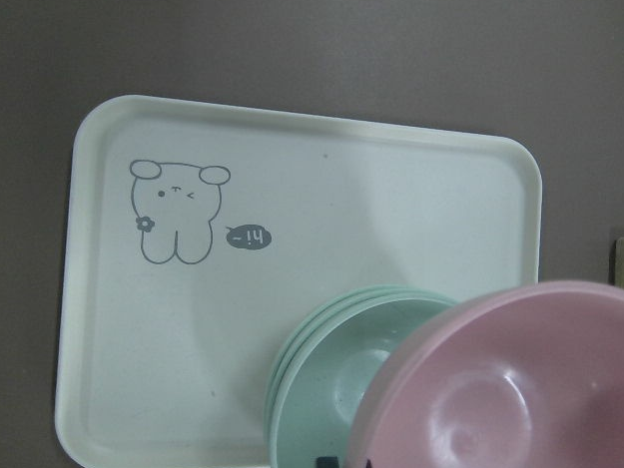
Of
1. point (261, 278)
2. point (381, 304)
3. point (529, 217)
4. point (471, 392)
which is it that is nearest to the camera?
point (471, 392)

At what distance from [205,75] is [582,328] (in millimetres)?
247

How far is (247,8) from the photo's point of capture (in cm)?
29.7

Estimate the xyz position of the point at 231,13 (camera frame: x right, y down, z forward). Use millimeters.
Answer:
(-51, -140, 295)

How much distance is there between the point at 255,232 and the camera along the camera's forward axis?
29.7cm

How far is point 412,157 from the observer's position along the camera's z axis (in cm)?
32.0

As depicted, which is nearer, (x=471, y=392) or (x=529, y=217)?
(x=471, y=392)

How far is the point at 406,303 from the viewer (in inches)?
10.51

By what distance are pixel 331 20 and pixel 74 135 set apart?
7.03 inches

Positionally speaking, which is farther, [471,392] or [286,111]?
[286,111]

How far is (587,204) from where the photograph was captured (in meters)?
0.351

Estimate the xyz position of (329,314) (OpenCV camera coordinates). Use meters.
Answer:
(0.011, 0.048, 0.275)

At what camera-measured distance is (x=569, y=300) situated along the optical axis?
18.8 centimetres

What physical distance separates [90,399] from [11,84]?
0.623ft

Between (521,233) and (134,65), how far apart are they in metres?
0.285

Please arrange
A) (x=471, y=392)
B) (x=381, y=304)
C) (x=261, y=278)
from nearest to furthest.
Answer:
(x=471, y=392) → (x=381, y=304) → (x=261, y=278)

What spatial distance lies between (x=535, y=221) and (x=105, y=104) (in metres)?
0.298

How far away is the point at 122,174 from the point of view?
0.280 metres

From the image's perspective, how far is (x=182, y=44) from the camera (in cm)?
28.8

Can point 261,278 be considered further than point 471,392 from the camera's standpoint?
Yes

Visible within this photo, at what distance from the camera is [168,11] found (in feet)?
0.940

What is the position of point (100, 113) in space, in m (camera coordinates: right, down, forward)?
(-0.123, -0.070, 0.270)

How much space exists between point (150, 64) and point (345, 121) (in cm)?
12.7
